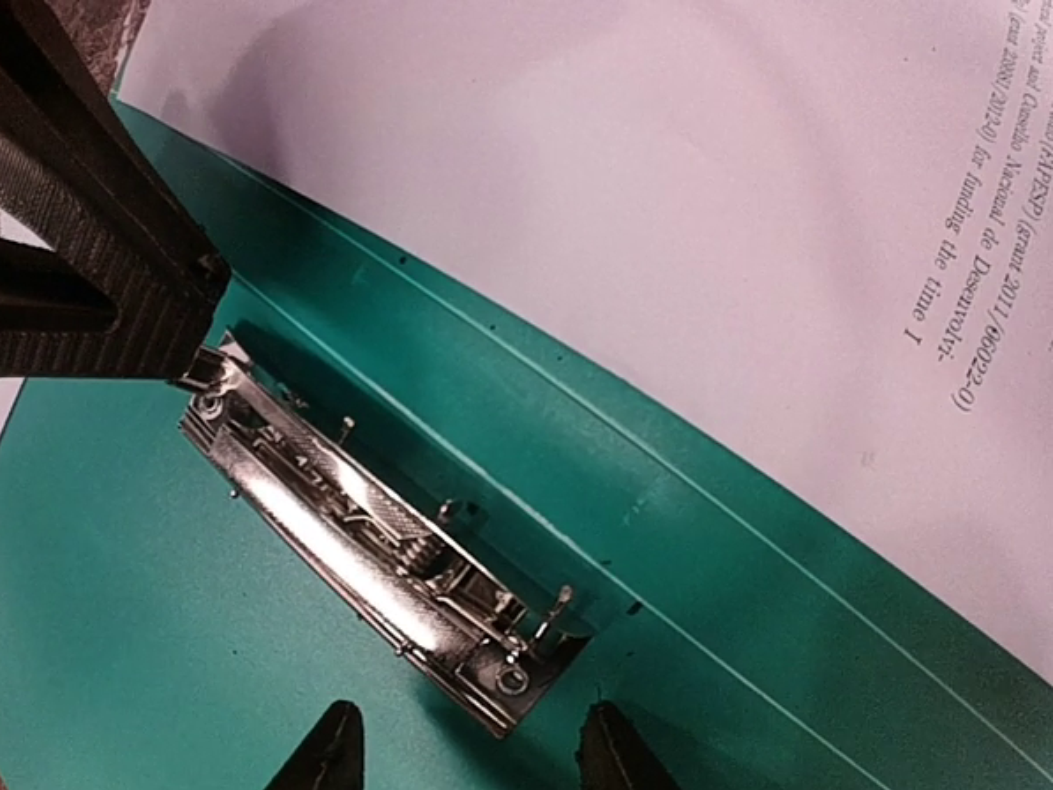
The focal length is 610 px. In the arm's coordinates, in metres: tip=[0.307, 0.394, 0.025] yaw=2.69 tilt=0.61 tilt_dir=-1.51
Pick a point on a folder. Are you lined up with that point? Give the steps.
Folder: pixel (101, 582)
Where the gripper would land if lowered straight down: (478, 726)
Gap right in the picture ≈ -0.108 m
Gap up in the picture ≈ 0.014 m
Picture right, in the arm's axes = (cos(yaw), sin(yaw)) = (cos(2.69), sin(2.69)) = (-0.900, 0.436)
Picture up, in the arm's axes = (-sin(yaw), cos(yaw)) = (-0.436, -0.900)
Move = gap right × picture right + gap up × picture up = -0.108 × (-0.900, 0.436) + 0.014 × (-0.436, -0.900) = (0.091, -0.060) m
New position = tip + move = (0.307, 0.394) + (0.091, -0.060) = (0.398, 0.334) m
Distance to move = √(0.091² + (-0.060)²) = 0.109 m
Lined up (within 0.02 m)? 0.109 ≥ 0.02, so no
